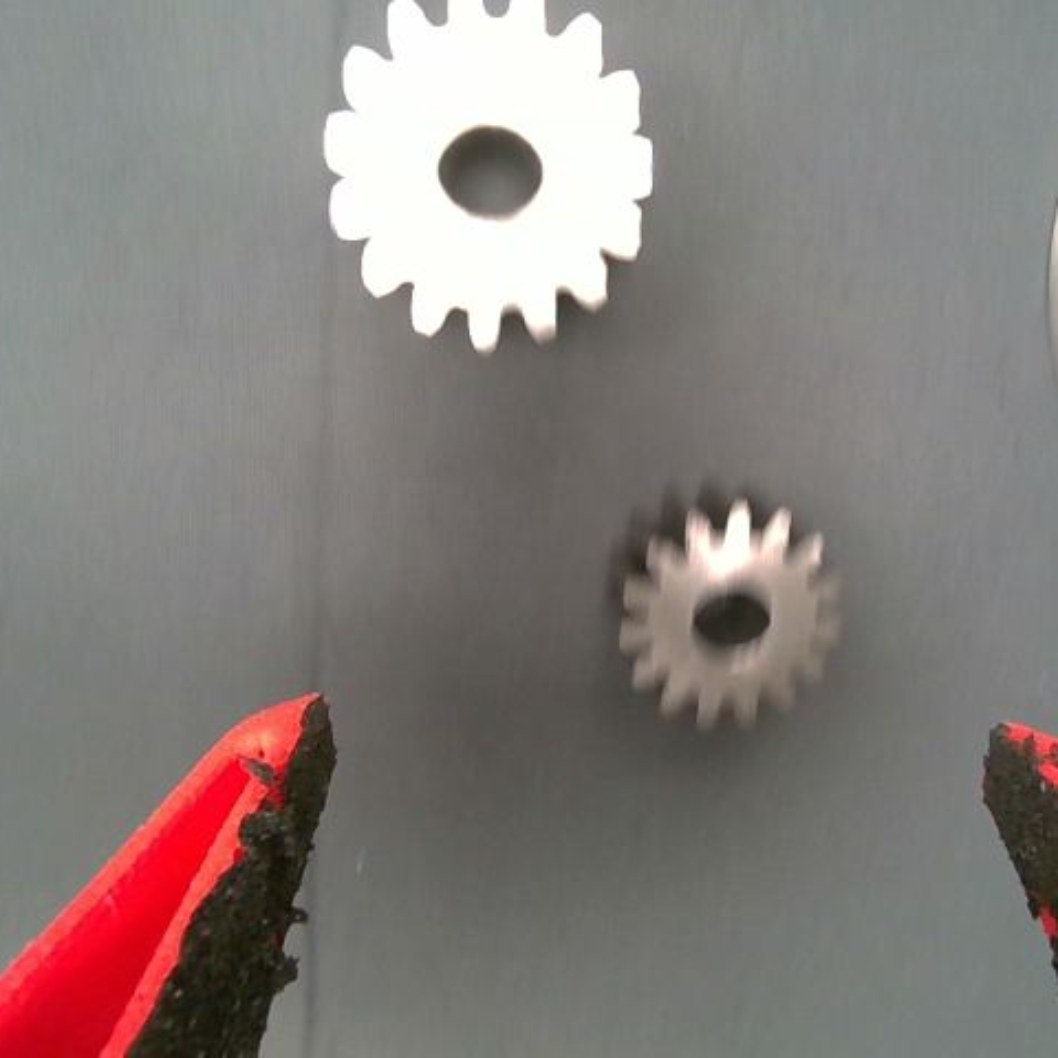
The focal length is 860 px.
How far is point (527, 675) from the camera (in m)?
0.190
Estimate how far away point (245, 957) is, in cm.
7.2
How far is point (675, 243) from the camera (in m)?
0.168
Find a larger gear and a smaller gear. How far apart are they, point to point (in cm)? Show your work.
Larger gear: pixel (488, 170), depth ≈ 15.4 cm
Smaller gear: pixel (728, 618), depth ≈ 16.8 cm
Gap in the image plane ≈ 9.3 cm
Depth gap = 16.8 − 15.4 = 1.4 cm
Straight-line distance = √(gap in the image plane² + depth gap²) = √(9.3² + 1.4²) = 9.4 cm
